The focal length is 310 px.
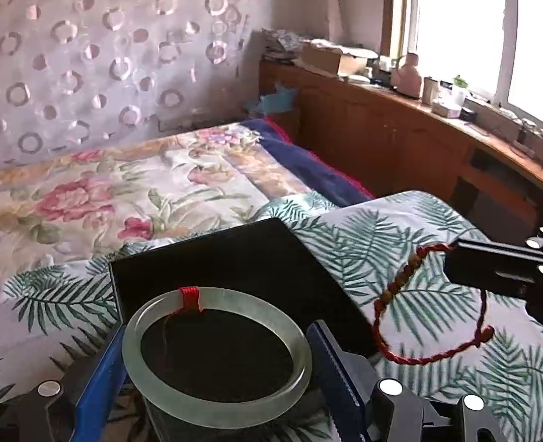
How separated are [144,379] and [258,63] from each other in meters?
2.274

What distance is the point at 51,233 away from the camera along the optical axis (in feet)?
2.204

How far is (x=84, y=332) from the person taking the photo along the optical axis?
0.621 ft

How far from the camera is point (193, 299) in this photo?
12.7cm

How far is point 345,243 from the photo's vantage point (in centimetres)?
30.8

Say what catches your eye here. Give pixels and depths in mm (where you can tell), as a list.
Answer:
- floral bedspread (100, 201): 822 mm
- cluttered window ledge (446, 110)
- pale green jade bangle (216, 405)
- red cord bracelet (422, 307)
- open black box (246, 257): 216 mm

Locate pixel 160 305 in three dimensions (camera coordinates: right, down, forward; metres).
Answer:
(-0.045, 0.035, 0.119)

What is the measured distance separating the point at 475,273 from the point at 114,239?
73.5 centimetres

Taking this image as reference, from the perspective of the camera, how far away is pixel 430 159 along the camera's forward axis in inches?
49.05

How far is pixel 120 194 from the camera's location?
864mm

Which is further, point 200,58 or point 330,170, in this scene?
point 200,58

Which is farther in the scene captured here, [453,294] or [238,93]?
[238,93]

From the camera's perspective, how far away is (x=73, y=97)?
1.438 m

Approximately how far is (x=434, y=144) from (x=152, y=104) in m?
1.607

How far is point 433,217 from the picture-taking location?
373 mm

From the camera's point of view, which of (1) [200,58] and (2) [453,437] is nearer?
(2) [453,437]

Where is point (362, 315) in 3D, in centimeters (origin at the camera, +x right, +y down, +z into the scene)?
(5.3, 5.2, 16.5)

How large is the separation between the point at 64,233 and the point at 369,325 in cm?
78.4
